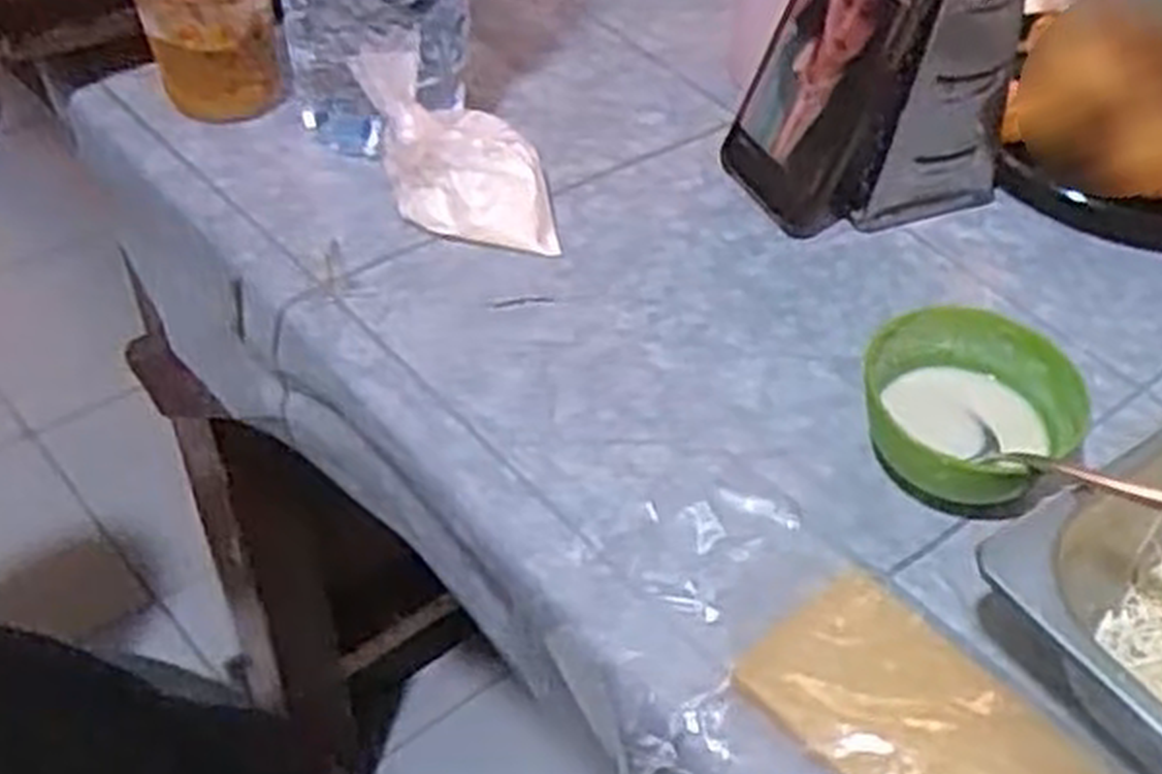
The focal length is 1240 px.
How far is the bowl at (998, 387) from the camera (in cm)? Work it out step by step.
Endpoints: (864, 408), (1090, 408)
True size ≈ 9.7 cm
Size in pixels = 1090 - 864 = 226 px
Distance = focal length × true size / size in pixels = 1240 × 9.7 / 226 = 53.2 cm
